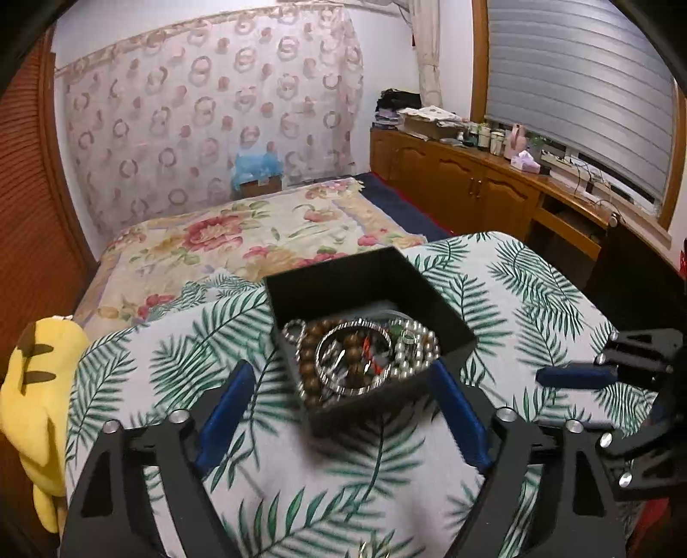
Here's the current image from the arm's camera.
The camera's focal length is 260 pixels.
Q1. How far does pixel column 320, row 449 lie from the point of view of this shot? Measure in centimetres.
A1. about 16.4 cm

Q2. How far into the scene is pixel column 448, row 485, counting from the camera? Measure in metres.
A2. about 0.138 m

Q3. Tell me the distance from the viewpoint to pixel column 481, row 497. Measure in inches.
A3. about 1.7 in

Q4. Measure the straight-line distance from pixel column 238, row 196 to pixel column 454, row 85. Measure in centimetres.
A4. about 186.5 cm

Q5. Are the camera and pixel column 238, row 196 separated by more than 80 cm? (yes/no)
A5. yes

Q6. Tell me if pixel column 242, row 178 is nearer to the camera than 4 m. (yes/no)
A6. yes

